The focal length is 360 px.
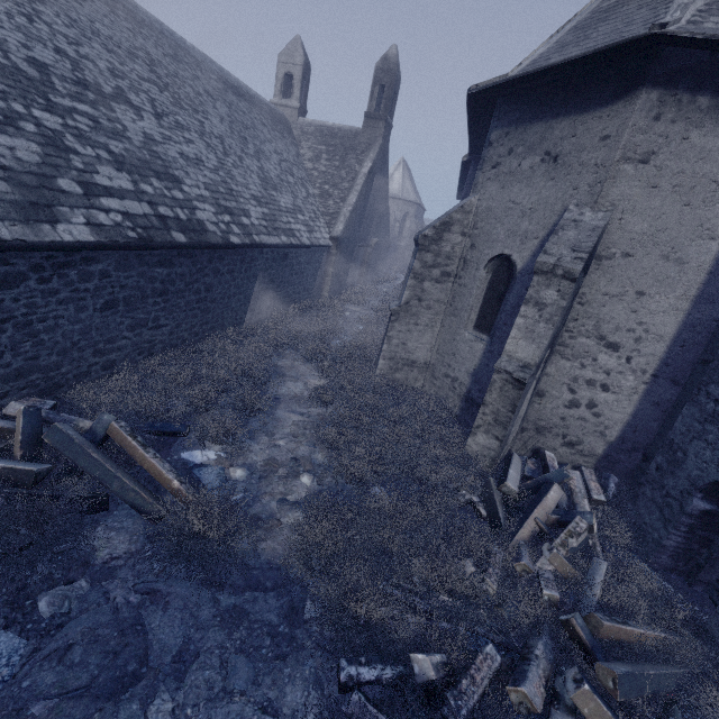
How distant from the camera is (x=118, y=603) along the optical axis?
3.58 meters

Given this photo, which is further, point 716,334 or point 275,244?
point 275,244

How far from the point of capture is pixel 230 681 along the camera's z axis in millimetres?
3215

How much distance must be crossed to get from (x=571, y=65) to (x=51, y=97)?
30.8 feet

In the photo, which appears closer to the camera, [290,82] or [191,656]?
[191,656]

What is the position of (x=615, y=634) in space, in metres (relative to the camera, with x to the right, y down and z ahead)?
(2.81, 3.02, 3.95)

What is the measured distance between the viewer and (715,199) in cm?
568

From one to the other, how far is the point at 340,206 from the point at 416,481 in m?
15.4

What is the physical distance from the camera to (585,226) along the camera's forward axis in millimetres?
5996

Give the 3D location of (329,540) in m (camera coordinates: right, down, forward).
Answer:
(-0.36, 2.20, 4.36)

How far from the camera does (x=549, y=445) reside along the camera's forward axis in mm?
7496

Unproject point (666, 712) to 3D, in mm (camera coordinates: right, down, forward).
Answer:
(3097, 3561, 3623)

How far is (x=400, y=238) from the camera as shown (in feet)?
146

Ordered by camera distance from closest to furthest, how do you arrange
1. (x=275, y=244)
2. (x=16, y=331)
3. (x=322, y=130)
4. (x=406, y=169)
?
1. (x=16, y=331)
2. (x=275, y=244)
3. (x=322, y=130)
4. (x=406, y=169)

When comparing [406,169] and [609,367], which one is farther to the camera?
[406,169]

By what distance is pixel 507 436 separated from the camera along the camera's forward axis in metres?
6.65

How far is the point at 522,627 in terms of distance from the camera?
3.99m

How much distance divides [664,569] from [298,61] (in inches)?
1056

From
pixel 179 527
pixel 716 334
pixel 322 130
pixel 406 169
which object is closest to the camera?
pixel 179 527

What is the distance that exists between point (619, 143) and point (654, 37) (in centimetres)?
127

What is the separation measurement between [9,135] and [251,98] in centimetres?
1530

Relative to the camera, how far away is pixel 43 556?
3.74 meters

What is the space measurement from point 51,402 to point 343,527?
16.4 feet
